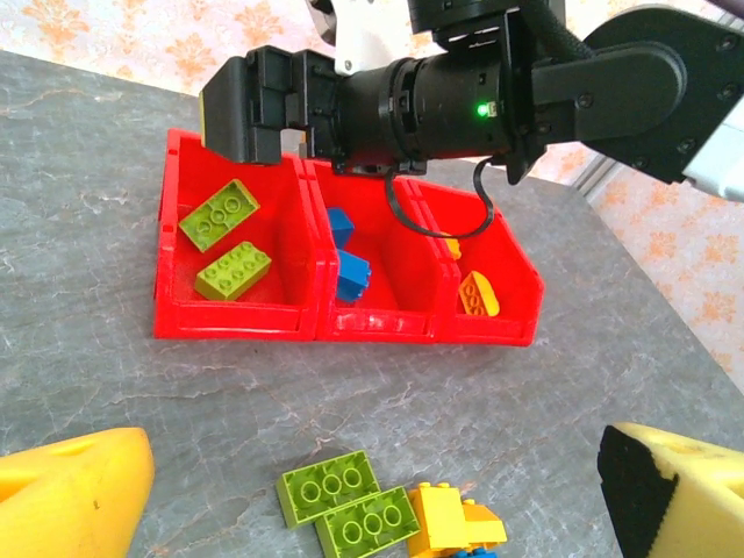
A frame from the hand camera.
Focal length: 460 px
Question: From the camera's view, which side of the gripper, right or left, is opposite the side the green lego at pixel (238, 270) is on?
Answer: right

Question: Suppose the photo is turned upside down. Does the blue block at pixel (342, 227) end up nearer the bottom than the green brick at pixel (316, 488)?
Answer: yes

Question: Trimming the image upward from its lower edge, which of the green lego at pixel (238, 270) or the green brick at pixel (316, 488) is the first to be trimmed off?
Answer: the green brick

